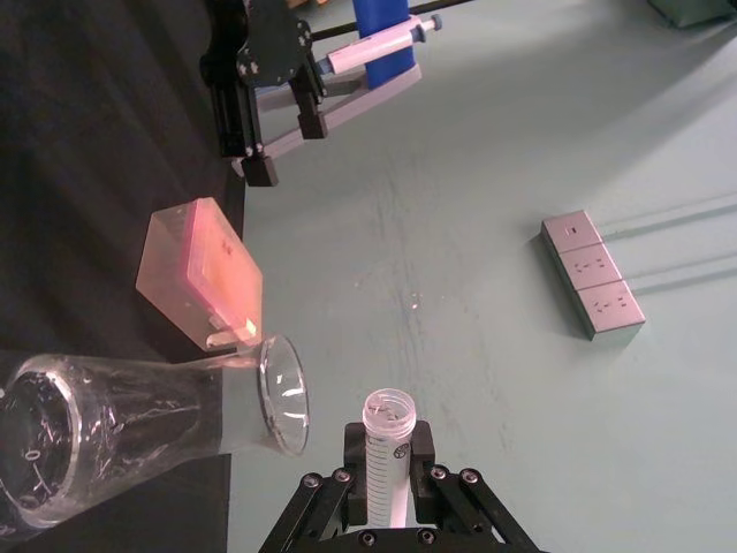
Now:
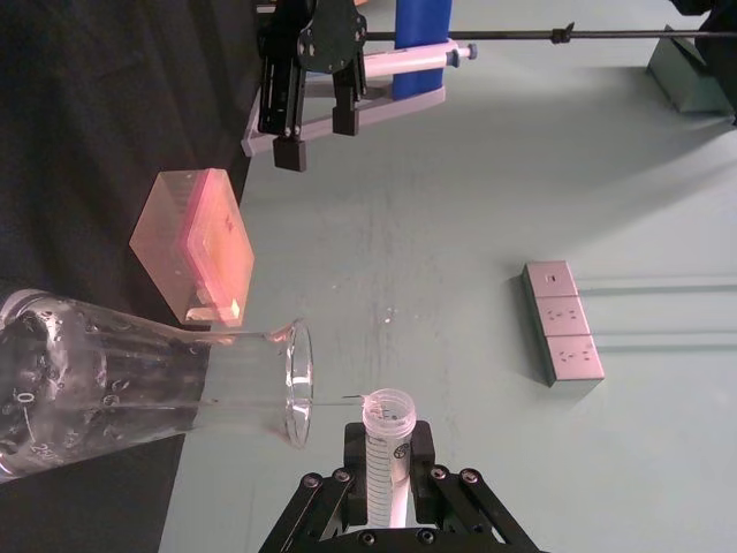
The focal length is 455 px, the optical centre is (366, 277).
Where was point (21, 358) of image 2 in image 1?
[24, 419]
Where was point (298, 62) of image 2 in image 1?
[244, 83]
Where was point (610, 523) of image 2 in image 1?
[679, 467]
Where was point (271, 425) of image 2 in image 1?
[261, 440]
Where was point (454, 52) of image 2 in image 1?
[418, 27]
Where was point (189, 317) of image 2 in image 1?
[210, 344]
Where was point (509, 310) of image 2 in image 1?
[535, 271]
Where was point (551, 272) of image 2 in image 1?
[570, 224]
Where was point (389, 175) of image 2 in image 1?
[390, 162]
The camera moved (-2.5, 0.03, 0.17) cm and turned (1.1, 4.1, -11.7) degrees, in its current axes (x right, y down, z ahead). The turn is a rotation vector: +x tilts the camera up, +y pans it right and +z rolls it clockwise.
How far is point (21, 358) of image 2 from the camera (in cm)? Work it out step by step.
Match in image 1: (24, 419)
Lens distortion: small
Corrected for the turn = (24, 419) rotated by (-1.1, -4.1, 11.7) degrees = (-56, 357)
Shift in x = -56 - 21 = -77 px
Pixels from centre = -56 - 366 = -422 px
Depth = (focal length * move right - pixels from centre * move ahead) / shift = (455 * (-2.5) - (-422) * 0.17) / (-77) = (-1137.5 - (-71.74)) / (-77) = -1065.76 / (-77) = 13.8 cm
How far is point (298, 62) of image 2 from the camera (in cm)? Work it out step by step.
Match in image 1: (244, 83)
Lens distortion: small
Corrected for the turn = (244, 83) rotated by (-1.1, -4.1, 11.7) degrees = (252, 65)
Shift in x = 252 - 298 = -46 px
Pixels from centre = 252 - 366 = -114 px
Depth = (focal length * move right - pixels from centre * move ahead) / shift = (455 * (-2.5) - (-114) * 0.17) / (-46) = (-1137.5 - (-19.38)) / (-46) = -1118.12 / (-46) = 24.3 cm
